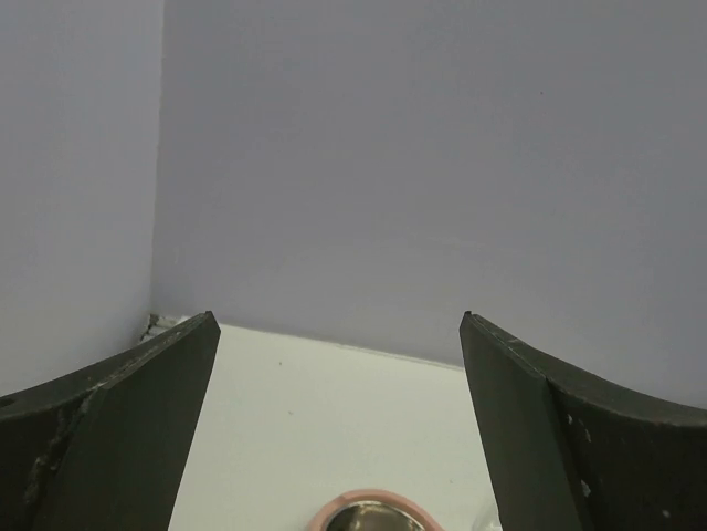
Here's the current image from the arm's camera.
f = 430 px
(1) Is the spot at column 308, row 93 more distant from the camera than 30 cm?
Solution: Yep
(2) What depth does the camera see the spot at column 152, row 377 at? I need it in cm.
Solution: Approx. 10.4 cm
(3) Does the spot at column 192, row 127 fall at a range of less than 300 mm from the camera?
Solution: Nope
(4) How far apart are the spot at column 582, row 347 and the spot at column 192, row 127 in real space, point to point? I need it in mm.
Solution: Approx. 792 mm
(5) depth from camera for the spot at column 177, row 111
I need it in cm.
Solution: Approx. 66.2 cm
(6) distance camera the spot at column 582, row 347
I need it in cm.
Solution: Approx. 81.6 cm
